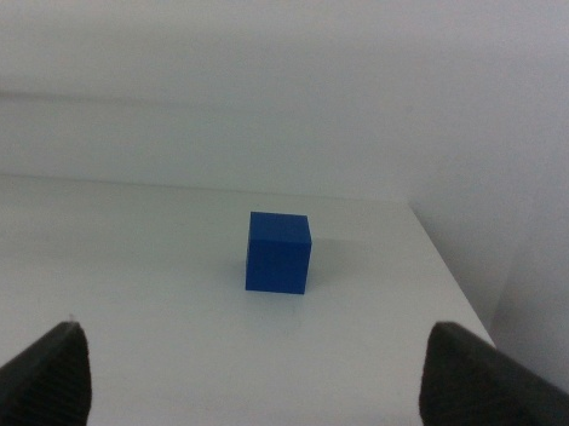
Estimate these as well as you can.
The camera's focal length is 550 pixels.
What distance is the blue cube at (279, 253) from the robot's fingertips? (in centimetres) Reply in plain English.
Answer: From the fingertips, the distance to the blue cube at (279, 253) comes to 32.5 cm.
